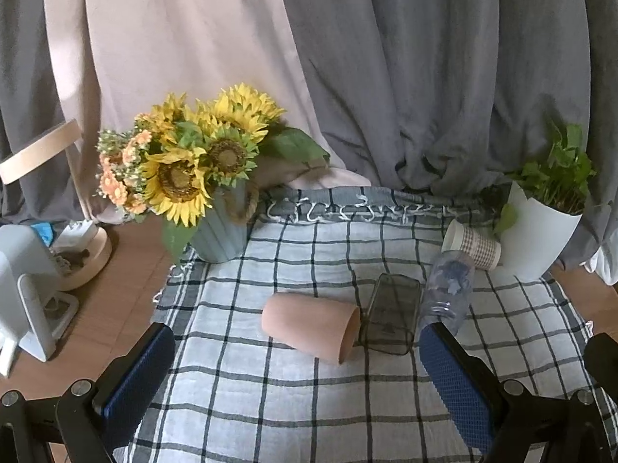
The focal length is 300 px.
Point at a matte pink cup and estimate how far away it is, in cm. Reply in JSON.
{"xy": [323, 327], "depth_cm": 31.0}
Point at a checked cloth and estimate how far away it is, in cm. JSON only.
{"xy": [258, 439], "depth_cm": 26.7}
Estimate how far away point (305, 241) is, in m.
0.520
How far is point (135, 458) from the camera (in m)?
0.236
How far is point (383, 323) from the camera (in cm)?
37.6
